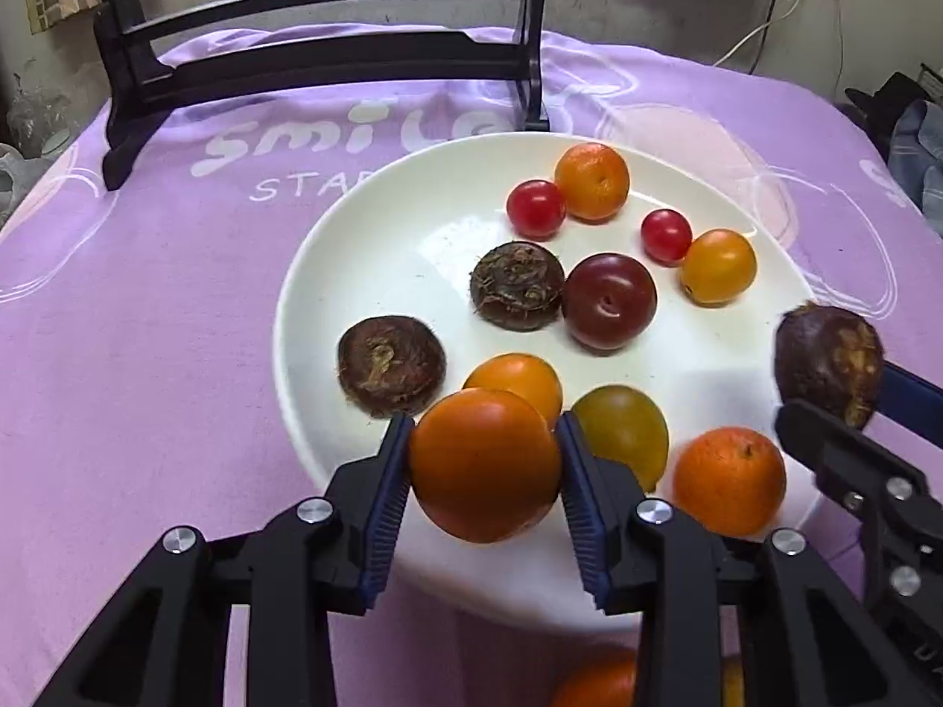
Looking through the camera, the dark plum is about 0.178 meters away.
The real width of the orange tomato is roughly 0.035 meters.
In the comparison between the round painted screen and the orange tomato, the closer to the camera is the orange tomato.
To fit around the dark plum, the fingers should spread 0.041 meters.
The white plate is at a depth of 0.220 meters.
